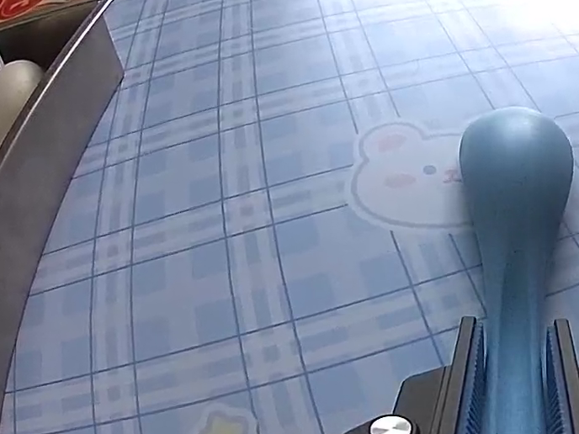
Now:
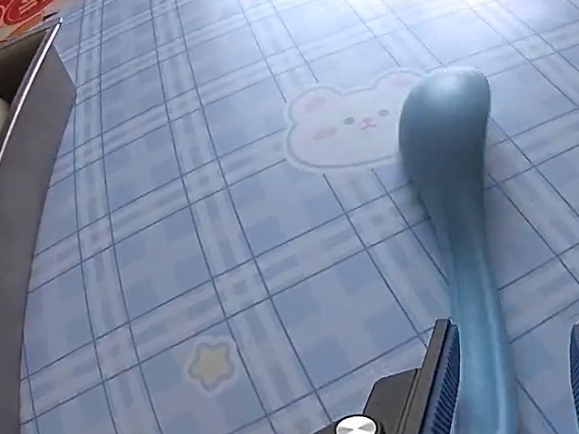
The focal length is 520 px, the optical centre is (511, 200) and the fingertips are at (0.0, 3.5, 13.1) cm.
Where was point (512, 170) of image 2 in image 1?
out of view
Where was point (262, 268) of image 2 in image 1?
[301, 336]
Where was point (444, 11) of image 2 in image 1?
[552, 54]
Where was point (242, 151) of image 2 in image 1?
[298, 184]
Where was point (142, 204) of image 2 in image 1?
[173, 224]
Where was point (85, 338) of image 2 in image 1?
[82, 368]
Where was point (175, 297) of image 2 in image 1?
[193, 347]
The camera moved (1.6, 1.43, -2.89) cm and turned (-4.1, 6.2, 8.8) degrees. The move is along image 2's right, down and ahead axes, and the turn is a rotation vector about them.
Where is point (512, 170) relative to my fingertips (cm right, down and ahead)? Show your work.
Match in image 1: out of view, so can't triangulate
Depth: about 18.5 cm
Right of the camera = (x - centre x) * depth / focal length = (512 - 511) * 18.5 / 520 = 0.0 cm
Down from the camera = (y - centre y) * depth / focal length = (170 - 200) * 18.5 / 520 = -1.1 cm
From the fingertips = (right, down, depth) - fingertips = (0.0, -1.1, 18.5) - (0.0, 3.5, 13.1) = (0.0, -4.6, 5.4) cm
Between the fingers? no
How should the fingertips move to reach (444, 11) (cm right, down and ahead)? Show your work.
Match in image 1: (552, 54)
Lens distortion: too large to triangulate
Depth: about 24.2 cm
Right of the camera: about -3.3 cm
Down from the camera: about -9.3 cm
From the fingertips = (right, down, depth) - fingertips = (-3.3, -9.3, 24.2) - (0.0, 3.5, 13.1) = (-3.3, -12.8, 11.1) cm
Between the fingers? no
